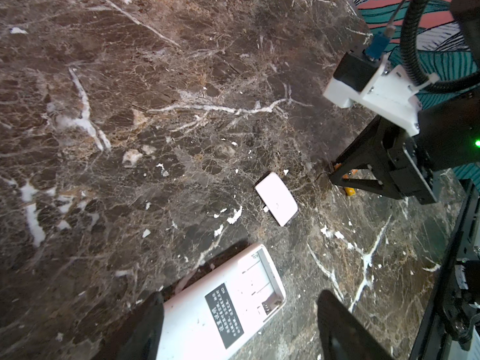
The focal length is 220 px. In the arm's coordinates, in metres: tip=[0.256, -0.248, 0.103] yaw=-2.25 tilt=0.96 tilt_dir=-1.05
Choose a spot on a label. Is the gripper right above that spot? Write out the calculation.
Label: at (218, 298)
Where the gripper would land: (188, 293)
Gap right in the image: about 0.022 m
Gap up in the image: about -0.004 m
Image right, in the arm's axes = (cos(yaw), sin(yaw)) = (cos(-2.25), sin(-2.25)) = (-0.628, -0.778)
Image up, in the arm's axes = (-sin(yaw), cos(yaw)) = (0.778, -0.628)
Move = gap right * image right + gap up * image up = 0.022 * (-0.628, -0.778) + (-0.004) * (0.778, -0.628) = (-0.017, -0.015) m
Goal = tip + move = (0.256, -0.248) + (-0.017, -0.015) = (0.239, -0.263) m
Length of the move = sqrt((-0.017)^2 + (-0.015)^2) = 0.023 m
Lined up (within 0.02 m)? 0.023 >= 0.02, so no
